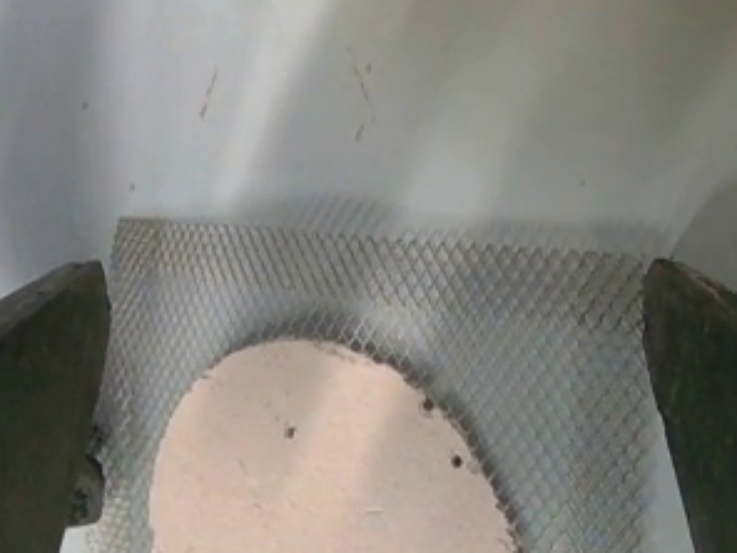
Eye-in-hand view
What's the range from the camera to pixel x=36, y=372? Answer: 12.2 cm
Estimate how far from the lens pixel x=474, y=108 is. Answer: 17.2 cm
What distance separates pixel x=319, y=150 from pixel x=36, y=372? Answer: 8.5 cm
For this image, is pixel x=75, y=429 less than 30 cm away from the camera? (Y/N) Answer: Y
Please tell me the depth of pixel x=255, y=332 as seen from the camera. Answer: 20.3 cm
